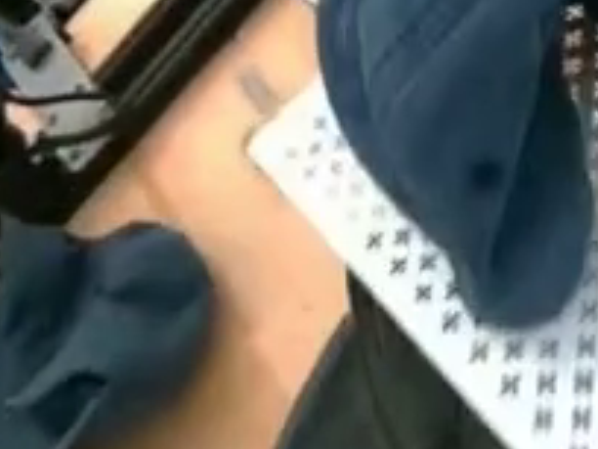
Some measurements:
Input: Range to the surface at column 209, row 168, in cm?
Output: 64 centimeters
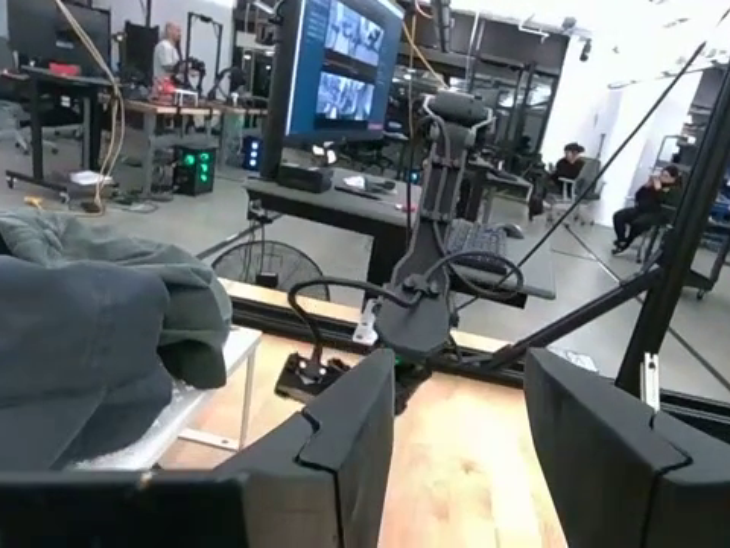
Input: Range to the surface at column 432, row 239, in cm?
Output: 52 centimeters
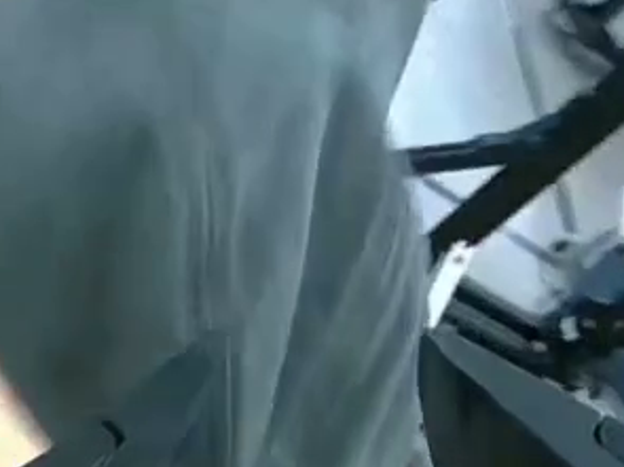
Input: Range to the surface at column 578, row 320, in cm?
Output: 85 centimeters
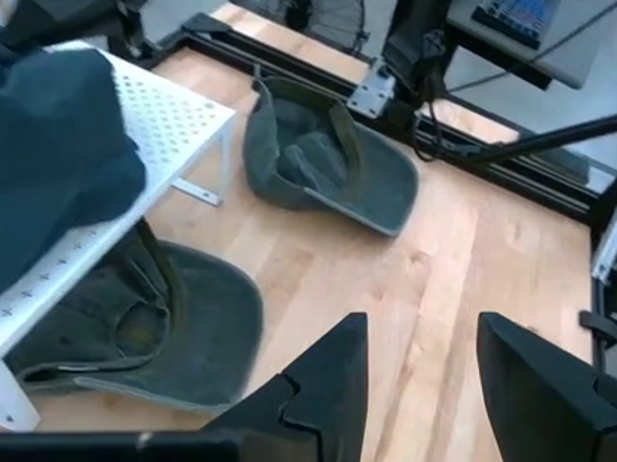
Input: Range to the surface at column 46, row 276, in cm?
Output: 35 centimeters
